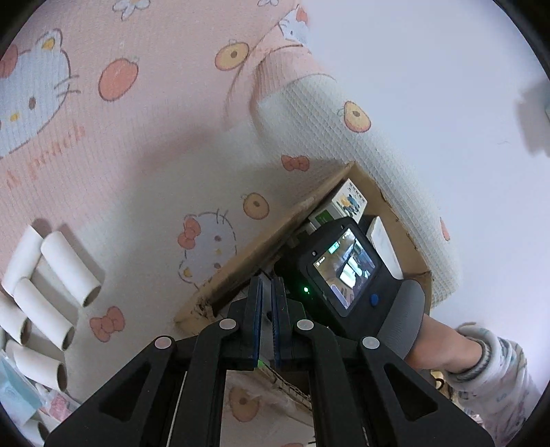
Operator: How far from the camera would you say the point at (227, 330) is?
Robot: Around 2.9 in.
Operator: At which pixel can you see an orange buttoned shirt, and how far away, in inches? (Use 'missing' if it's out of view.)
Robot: missing
Operator: From the point at (229, 237), how far is the point at (449, 269)?
Robot: 16.6 in or so.
Operator: Do you have the pink cat-print cloth in sight? Write 1 for yes and 0 for no.
Robot: 1
